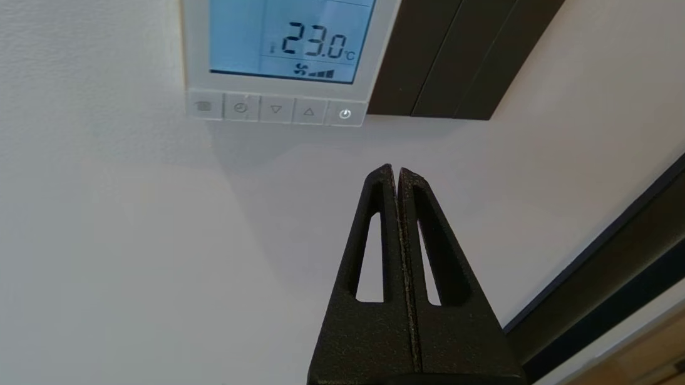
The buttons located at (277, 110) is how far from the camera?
Its depth is about 7.5 in.
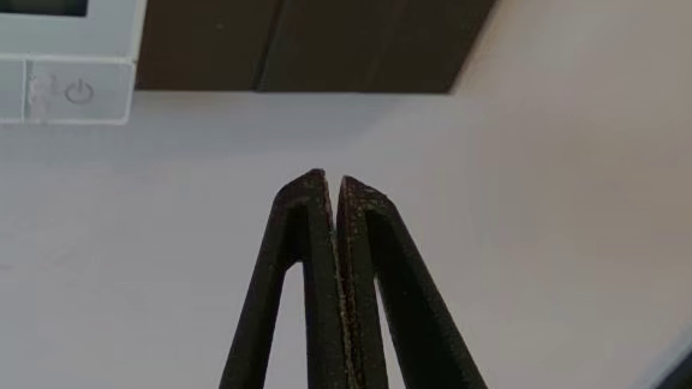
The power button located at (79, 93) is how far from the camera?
Its depth is about 5.7 in.
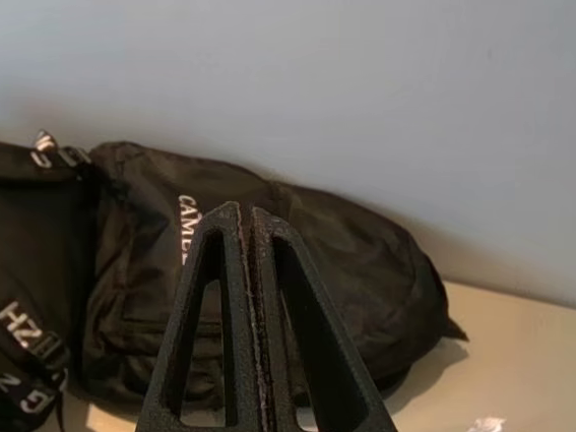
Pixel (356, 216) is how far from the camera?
Its depth is about 29.3 in.
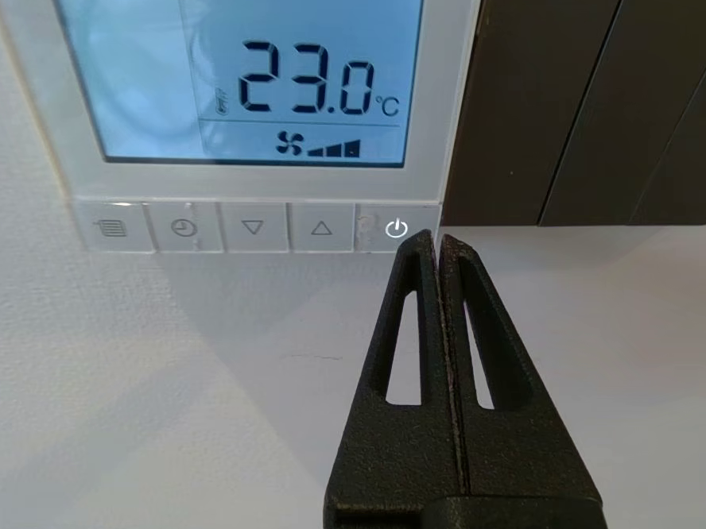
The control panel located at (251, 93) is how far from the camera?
Its depth is about 4.0 in.
